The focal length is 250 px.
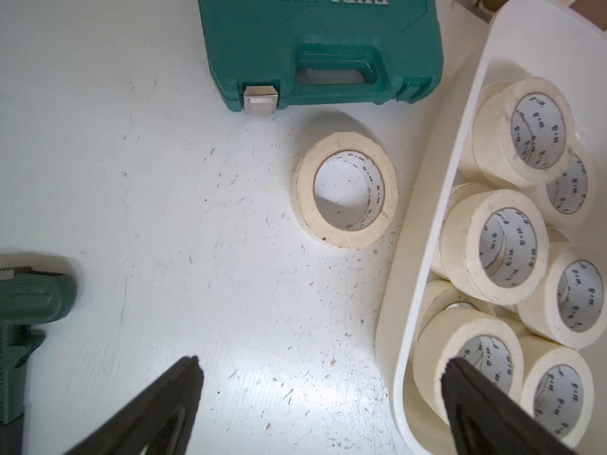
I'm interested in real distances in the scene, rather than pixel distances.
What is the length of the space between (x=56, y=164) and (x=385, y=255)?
0.34m

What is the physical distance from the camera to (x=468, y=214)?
25.0 centimetres

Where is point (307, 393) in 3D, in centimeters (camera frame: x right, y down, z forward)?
(0.6, 17.7, 29.0)

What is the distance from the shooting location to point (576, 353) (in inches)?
10.70

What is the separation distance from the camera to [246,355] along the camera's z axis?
278 millimetres

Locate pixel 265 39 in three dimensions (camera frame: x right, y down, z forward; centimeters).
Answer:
(-3.3, -15.7, 22.9)

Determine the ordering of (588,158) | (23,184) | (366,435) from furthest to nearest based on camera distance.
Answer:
(588,158) > (366,435) > (23,184)

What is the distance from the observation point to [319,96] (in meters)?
0.26

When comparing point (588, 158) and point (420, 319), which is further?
point (588, 158)

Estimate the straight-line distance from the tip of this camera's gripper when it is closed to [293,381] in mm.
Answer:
222

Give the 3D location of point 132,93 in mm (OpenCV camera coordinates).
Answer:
(-165, -122, 259)

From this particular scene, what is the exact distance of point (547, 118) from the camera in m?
0.28

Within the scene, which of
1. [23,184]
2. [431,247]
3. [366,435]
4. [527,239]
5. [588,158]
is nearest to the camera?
[431,247]

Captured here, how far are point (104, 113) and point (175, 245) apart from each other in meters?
0.13

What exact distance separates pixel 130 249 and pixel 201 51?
19.9 centimetres

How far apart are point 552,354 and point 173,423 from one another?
37.7cm

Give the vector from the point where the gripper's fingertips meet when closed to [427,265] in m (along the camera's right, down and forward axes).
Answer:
(0.102, -0.019, 0.121)

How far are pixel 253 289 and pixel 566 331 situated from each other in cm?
36.0

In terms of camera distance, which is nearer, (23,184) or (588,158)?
(23,184)

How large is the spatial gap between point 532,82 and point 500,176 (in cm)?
10.1

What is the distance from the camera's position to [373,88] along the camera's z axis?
0.27 metres

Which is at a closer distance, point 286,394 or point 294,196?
point 294,196

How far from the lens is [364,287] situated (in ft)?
0.99

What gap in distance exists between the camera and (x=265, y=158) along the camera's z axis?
281 millimetres

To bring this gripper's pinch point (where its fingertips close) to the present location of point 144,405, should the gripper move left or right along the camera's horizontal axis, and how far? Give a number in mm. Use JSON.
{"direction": "left", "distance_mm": 51}

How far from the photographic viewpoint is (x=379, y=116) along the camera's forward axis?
0.31m

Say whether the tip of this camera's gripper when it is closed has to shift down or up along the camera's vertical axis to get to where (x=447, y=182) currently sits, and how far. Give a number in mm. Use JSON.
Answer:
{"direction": "up", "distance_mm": 89}
